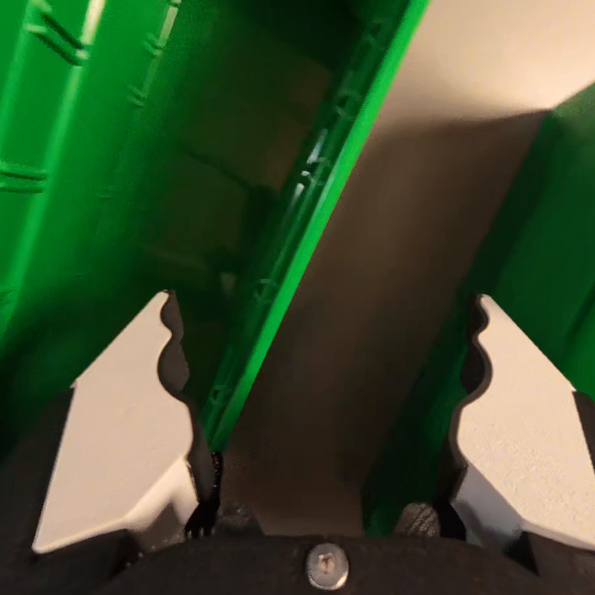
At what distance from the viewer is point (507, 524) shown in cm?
5.6

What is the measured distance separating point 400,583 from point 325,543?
11mm

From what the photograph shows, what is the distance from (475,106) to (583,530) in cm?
20.4

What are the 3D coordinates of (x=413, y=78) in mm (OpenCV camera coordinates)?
(62, -113, 190)

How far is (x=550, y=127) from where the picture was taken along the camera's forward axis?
0.181m

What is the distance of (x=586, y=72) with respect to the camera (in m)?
0.188

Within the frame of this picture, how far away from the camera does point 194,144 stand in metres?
0.194

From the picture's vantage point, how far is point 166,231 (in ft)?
0.663

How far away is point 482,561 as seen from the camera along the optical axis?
4.7 centimetres

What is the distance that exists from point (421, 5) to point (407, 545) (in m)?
0.123

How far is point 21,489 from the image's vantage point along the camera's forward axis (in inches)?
2.57

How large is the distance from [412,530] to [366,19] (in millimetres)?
188

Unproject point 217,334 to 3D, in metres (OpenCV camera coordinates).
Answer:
(-0.044, 0.022, 0.211)

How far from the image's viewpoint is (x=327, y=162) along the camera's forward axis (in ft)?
0.356

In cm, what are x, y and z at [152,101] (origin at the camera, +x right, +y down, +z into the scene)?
(-6.8, -9.4, 18.8)

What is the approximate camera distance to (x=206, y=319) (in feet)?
0.690
